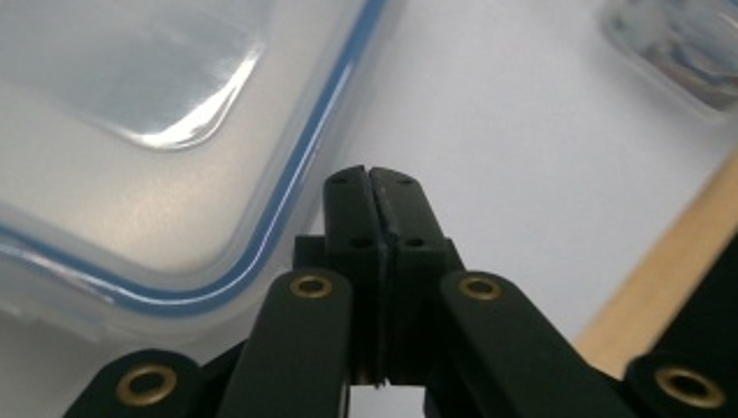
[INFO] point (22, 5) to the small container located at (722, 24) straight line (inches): 10.8
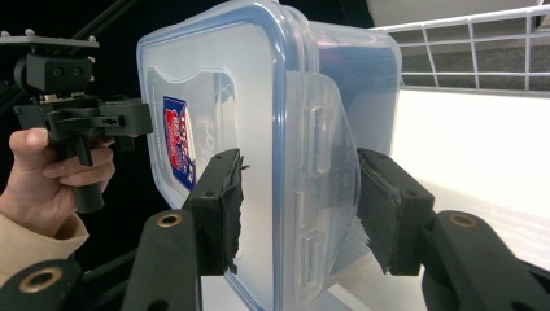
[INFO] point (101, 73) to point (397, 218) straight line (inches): 46.4
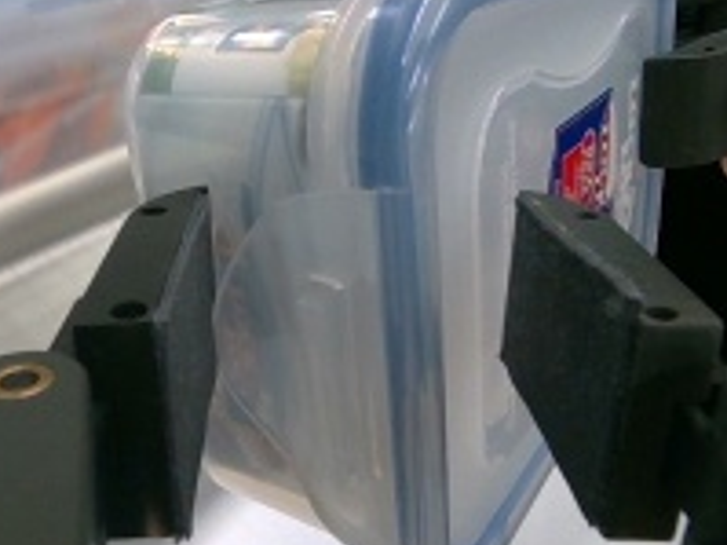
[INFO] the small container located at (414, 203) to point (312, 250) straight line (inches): 0.7
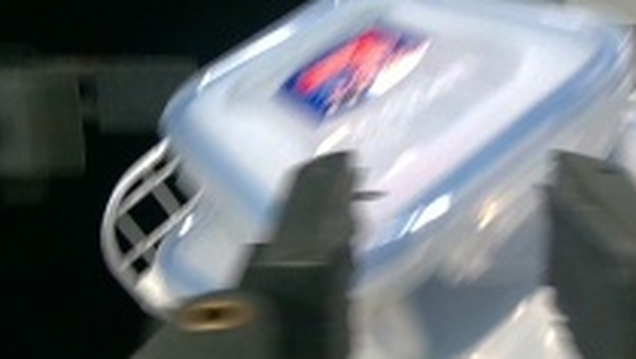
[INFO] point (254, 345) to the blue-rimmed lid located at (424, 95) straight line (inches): 4.2
